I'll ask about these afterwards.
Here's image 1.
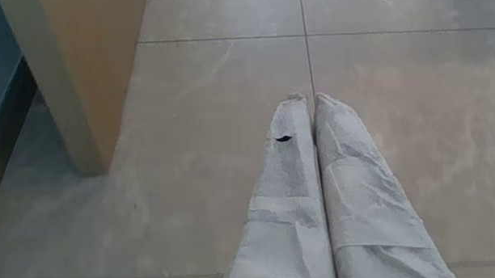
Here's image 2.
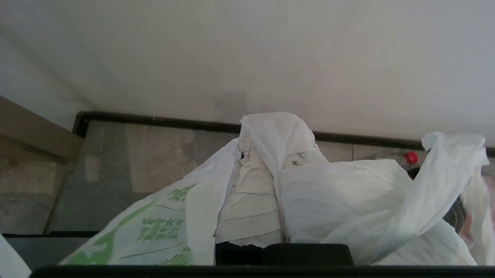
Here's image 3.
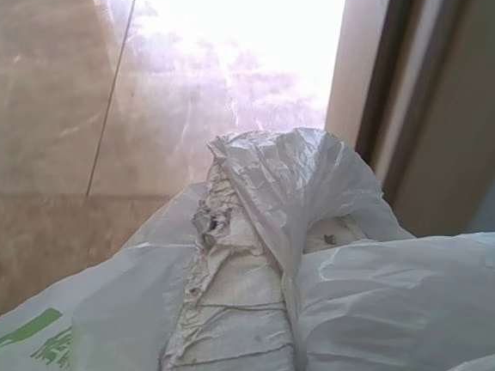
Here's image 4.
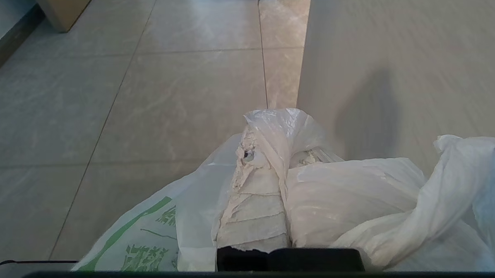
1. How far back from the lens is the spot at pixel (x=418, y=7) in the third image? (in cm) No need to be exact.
38 centimetres
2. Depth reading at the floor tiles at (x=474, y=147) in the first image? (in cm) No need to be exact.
98 centimetres
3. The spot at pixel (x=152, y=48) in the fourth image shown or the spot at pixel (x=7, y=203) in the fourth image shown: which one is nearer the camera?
The spot at pixel (x=7, y=203) in the fourth image shown
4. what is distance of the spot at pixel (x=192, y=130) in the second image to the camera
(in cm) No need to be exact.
74 centimetres
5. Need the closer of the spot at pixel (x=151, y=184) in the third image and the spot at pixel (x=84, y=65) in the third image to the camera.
The spot at pixel (x=151, y=184) in the third image
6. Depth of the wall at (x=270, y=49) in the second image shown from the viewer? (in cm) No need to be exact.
40 centimetres
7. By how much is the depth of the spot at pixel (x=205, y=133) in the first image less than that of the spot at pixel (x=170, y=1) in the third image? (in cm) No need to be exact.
21 centimetres
